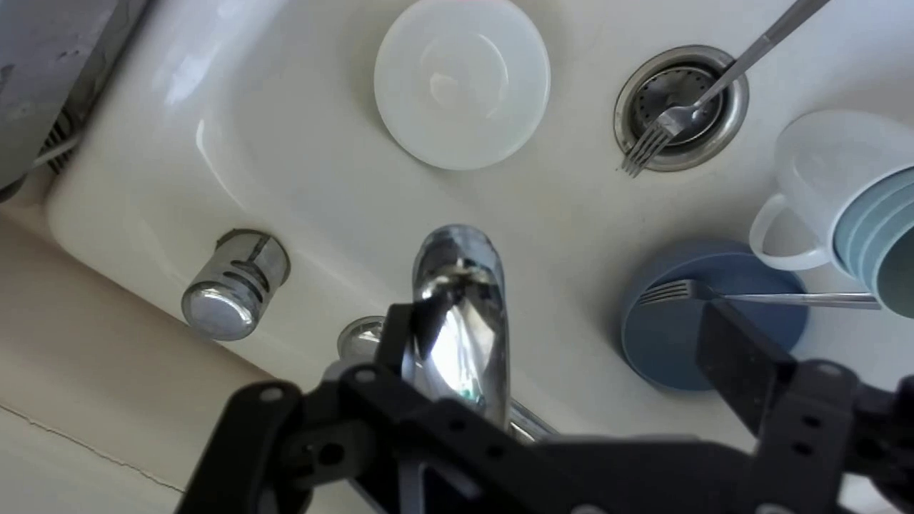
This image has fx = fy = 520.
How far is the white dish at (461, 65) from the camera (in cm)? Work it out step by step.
Physical size ≈ 13.6 cm
Opposite edges: (374, 84), (549, 84)
Apparent size = 549 - 374 = 175 px
Distance = focal length * physical size / apparent size = 520 * 13.6 / 175 = 40.4 cm
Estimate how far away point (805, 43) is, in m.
0.420
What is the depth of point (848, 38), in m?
0.414
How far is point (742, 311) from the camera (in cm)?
52.1
